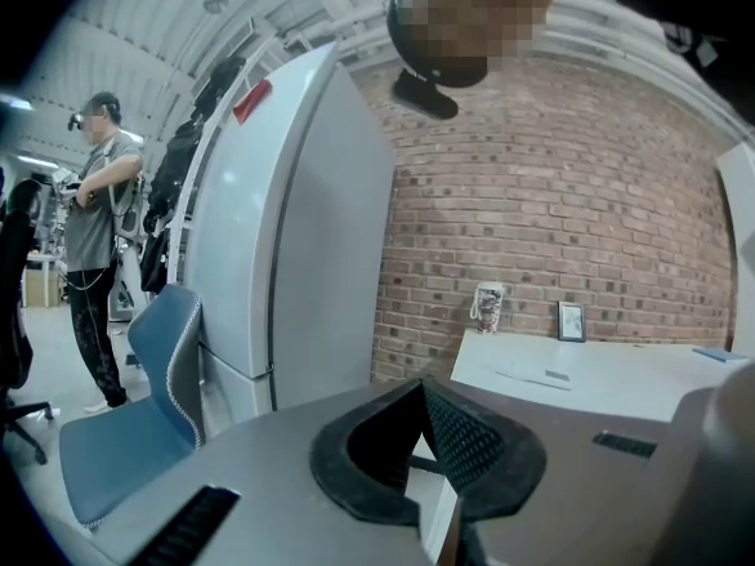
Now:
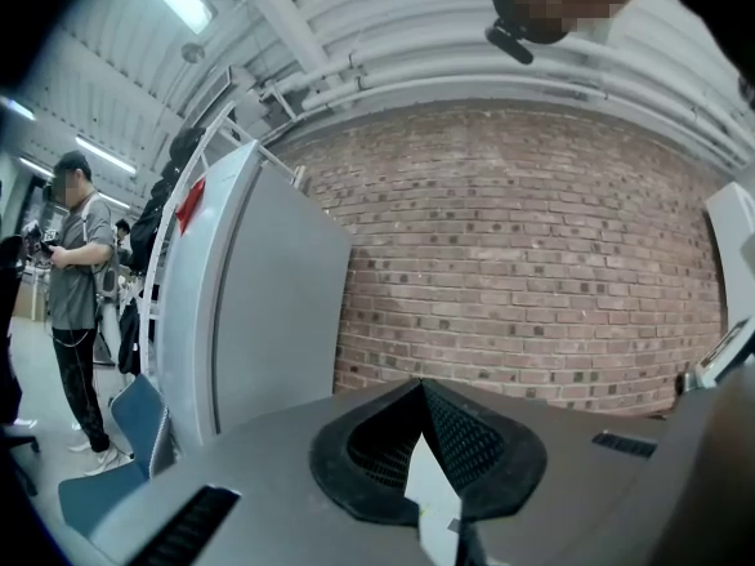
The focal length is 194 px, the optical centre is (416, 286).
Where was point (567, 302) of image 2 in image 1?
[597, 217]
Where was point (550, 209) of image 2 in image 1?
[578, 140]
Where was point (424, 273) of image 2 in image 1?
[467, 187]
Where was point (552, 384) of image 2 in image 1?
[587, 291]
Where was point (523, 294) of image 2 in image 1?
[559, 207]
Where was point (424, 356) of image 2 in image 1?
[469, 262]
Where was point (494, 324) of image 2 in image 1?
[534, 231]
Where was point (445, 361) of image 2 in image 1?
[490, 266]
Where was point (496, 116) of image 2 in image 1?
[524, 63]
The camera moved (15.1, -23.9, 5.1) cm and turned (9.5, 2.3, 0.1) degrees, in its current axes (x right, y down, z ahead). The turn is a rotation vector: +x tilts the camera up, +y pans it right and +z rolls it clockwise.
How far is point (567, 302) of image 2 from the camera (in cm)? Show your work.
In image 1: (597, 217)
Lens distortion: too large to triangulate
Depth by eye ≈ 62.3 cm
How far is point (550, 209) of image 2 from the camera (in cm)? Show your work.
In image 1: (578, 140)
Lens distortion: too large to triangulate
Depth by eye ≈ 69.5 cm
